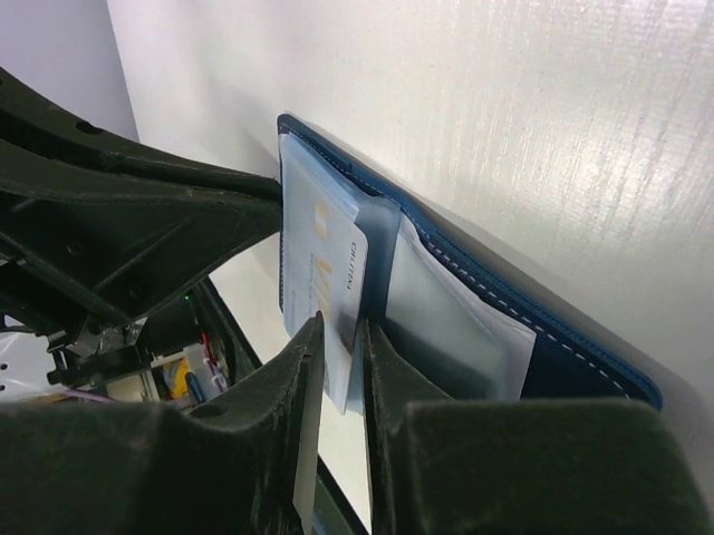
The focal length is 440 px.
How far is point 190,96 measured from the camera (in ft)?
0.97

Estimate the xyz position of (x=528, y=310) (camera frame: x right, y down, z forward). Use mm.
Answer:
(35, 9, 92)

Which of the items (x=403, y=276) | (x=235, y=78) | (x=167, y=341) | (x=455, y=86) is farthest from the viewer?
(x=167, y=341)

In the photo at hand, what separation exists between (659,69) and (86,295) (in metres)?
0.19

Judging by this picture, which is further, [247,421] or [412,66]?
[412,66]

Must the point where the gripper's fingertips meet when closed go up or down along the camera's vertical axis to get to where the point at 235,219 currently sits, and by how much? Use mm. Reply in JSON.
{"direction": "up", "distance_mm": 40}

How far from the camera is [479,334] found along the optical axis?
0.346 feet

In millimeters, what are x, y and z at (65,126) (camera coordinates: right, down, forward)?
(-112, -54, 164)

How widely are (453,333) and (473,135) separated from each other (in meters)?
0.05

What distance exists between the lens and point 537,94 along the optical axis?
0.263 feet

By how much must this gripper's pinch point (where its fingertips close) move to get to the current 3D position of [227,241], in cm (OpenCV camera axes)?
(-4.8, -3.1, 2.9)

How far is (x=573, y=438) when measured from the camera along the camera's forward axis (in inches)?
1.28

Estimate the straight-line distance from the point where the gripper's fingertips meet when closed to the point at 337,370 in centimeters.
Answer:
2.4

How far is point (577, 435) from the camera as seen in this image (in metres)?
0.03

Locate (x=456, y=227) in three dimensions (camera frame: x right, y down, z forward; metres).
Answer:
(0.024, -0.010, 0.108)

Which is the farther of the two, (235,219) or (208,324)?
(208,324)

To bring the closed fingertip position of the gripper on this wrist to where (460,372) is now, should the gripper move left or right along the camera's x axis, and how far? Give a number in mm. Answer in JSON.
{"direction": "right", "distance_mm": 32}

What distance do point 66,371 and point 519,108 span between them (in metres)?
0.46

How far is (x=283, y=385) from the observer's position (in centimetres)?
9.0

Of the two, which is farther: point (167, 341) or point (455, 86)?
point (167, 341)

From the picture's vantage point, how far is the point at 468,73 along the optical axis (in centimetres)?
9.2

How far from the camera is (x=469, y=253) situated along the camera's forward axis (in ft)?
0.34

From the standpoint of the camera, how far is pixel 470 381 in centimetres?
11.2

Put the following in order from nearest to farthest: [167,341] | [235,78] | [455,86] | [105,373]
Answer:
[455,86] → [235,78] → [105,373] → [167,341]

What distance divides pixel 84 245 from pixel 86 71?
0.54 m

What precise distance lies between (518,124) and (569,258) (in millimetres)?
28

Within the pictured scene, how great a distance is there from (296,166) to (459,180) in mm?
72
